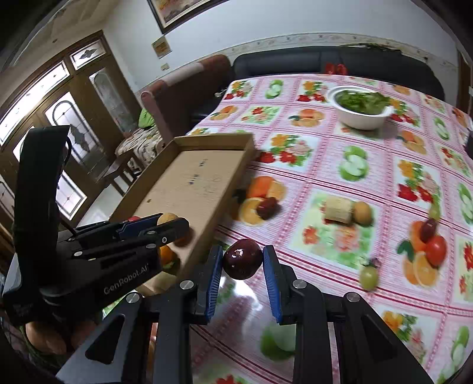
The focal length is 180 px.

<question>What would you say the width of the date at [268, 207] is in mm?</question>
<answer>Something like 30 mm.</answer>
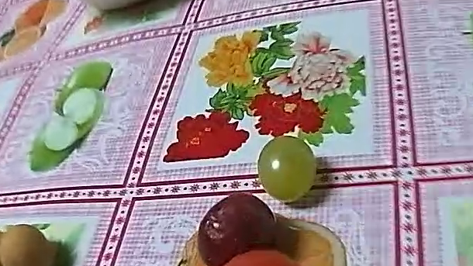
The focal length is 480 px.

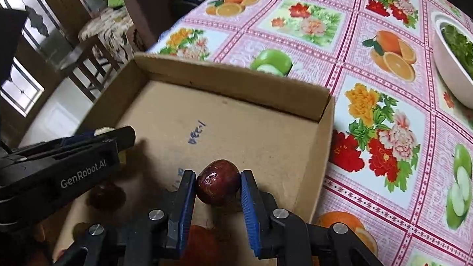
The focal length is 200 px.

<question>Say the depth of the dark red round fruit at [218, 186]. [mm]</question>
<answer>Approximately 107 mm.</answer>
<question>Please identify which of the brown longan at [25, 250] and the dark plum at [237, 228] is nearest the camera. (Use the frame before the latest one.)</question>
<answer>The dark plum is nearer the lens.</answer>
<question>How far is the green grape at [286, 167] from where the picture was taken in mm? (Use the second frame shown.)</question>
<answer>About 176 mm from the camera.</answer>
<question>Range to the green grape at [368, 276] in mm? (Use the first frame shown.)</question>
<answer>It's roughly 133 mm from the lens.</answer>
